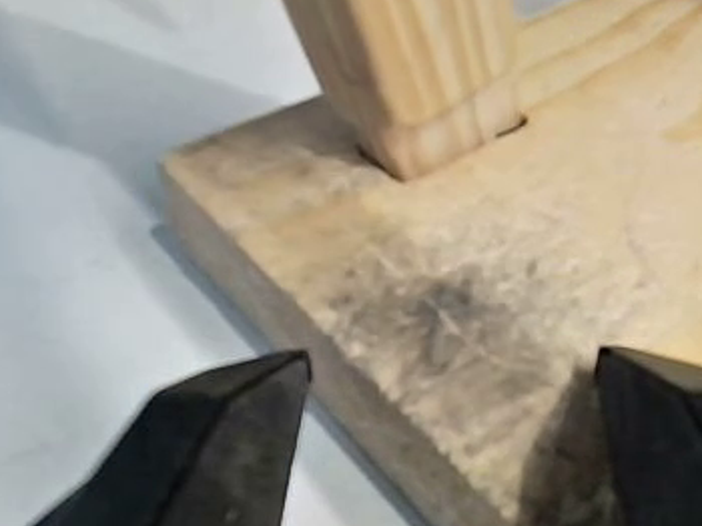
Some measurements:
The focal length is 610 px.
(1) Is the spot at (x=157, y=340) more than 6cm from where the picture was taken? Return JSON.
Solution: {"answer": true}
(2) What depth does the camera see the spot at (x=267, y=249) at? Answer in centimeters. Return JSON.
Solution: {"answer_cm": 12.1}
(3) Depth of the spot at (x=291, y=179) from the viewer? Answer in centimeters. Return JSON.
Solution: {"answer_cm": 13.5}
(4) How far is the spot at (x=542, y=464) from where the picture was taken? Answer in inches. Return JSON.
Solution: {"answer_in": 3.5}
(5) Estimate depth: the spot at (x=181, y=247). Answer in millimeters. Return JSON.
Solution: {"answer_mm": 156}
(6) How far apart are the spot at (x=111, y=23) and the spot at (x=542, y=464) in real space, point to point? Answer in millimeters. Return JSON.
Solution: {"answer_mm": 212}
